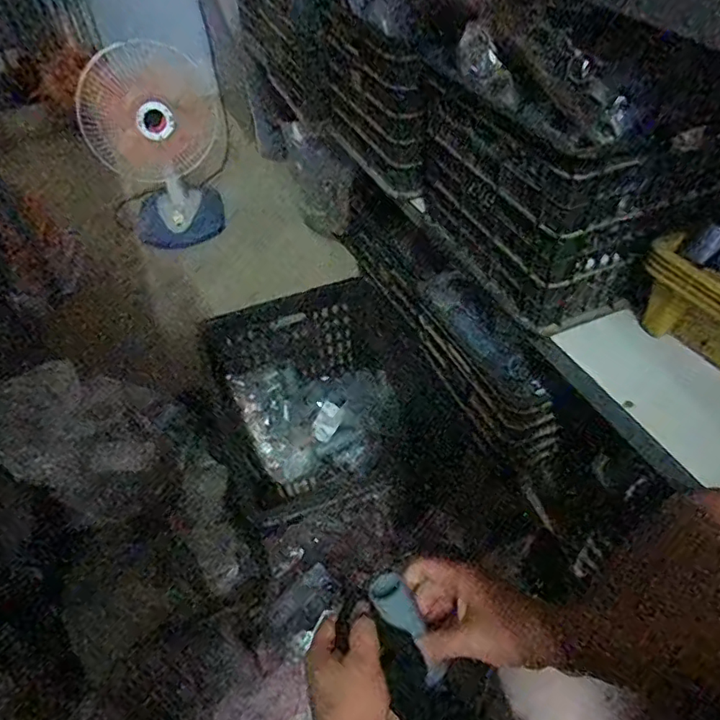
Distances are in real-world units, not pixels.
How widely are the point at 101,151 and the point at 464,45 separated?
1.289 m

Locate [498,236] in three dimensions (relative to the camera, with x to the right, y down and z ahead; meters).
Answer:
(0.200, -0.178, 0.822)

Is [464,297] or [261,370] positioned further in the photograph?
[261,370]

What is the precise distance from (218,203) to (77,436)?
3.642 feet

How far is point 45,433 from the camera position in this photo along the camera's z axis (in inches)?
34.44

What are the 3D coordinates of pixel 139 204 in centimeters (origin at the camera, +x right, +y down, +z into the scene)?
(-68.5, -48.4, 177.0)

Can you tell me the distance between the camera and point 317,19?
1142 mm

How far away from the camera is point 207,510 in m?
0.967

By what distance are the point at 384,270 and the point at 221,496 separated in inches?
25.26

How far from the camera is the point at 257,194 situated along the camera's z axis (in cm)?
185.4

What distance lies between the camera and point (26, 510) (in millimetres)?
794

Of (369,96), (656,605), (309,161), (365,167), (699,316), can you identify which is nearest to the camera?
(656,605)

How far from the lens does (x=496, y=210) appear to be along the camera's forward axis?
2.642ft

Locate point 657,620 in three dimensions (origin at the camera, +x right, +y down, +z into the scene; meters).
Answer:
(0.249, 0.218, 0.478)

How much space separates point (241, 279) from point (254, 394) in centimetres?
75.8

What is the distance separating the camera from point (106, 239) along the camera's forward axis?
168.4 centimetres

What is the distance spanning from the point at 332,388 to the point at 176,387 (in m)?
0.314

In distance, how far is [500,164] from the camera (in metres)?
0.765

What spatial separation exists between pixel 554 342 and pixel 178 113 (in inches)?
55.50

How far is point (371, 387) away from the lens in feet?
3.969

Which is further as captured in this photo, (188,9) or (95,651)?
(188,9)

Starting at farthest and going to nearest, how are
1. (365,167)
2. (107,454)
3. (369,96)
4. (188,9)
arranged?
(188,9), (365,167), (369,96), (107,454)
